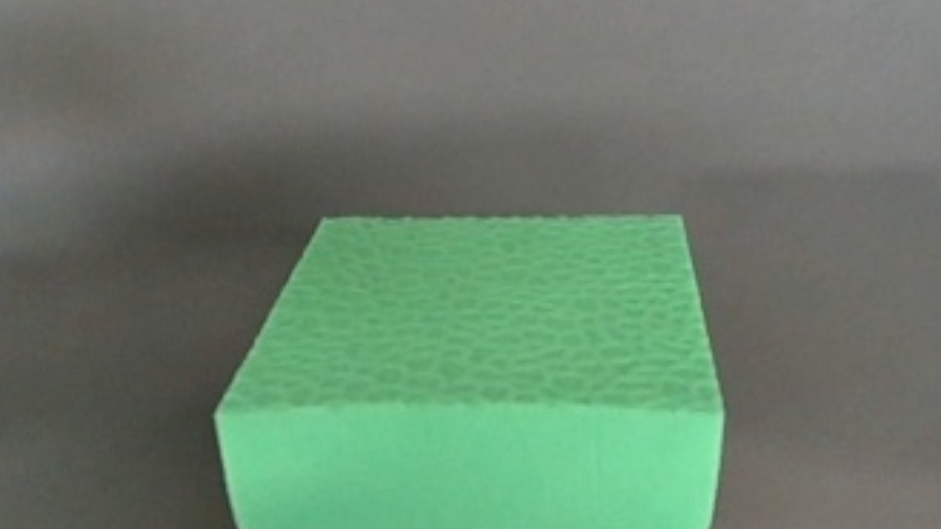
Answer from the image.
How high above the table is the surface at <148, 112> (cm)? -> 0.0 cm
